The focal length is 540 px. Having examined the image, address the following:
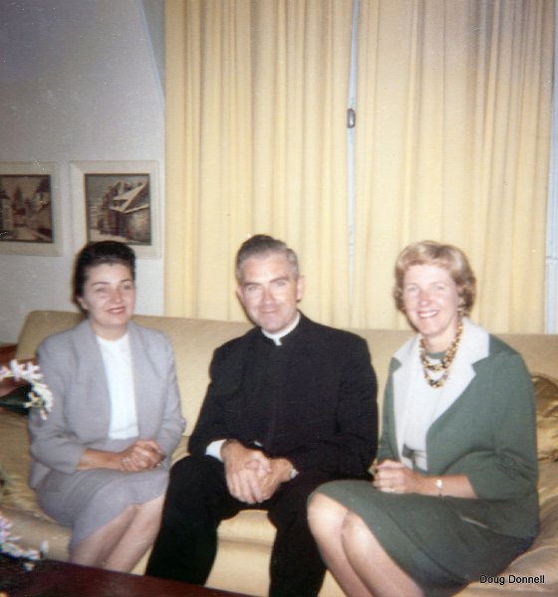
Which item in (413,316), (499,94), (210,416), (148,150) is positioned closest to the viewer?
(413,316)

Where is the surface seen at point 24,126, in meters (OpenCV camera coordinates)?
(-1.60, -1.08, 3.40)

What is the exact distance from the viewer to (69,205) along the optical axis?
3.35 meters

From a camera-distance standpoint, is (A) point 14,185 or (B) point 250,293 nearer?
(B) point 250,293

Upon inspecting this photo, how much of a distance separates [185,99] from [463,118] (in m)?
1.43

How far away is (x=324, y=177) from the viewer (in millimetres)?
2711

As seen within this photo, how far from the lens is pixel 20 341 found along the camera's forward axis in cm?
272

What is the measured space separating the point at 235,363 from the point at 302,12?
177cm

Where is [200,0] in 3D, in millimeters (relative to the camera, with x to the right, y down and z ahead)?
(-407, -1554, 2824)

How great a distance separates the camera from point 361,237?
8.86 feet

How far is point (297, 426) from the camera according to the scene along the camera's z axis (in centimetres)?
190

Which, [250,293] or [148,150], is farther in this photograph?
[148,150]

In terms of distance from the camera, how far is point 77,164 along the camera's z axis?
10.8 feet

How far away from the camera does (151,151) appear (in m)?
3.12

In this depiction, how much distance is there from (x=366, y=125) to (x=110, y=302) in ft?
4.95

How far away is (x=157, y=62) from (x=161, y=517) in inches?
95.0

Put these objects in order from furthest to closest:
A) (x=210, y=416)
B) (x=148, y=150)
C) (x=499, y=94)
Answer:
(x=148, y=150)
(x=499, y=94)
(x=210, y=416)

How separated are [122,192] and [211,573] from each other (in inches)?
86.0

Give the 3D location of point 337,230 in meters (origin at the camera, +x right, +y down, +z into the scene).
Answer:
(0.29, -0.34, 2.72)

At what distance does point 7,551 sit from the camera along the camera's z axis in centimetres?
117

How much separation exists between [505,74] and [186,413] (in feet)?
6.82

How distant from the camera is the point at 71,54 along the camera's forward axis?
3205mm

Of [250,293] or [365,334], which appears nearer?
[250,293]
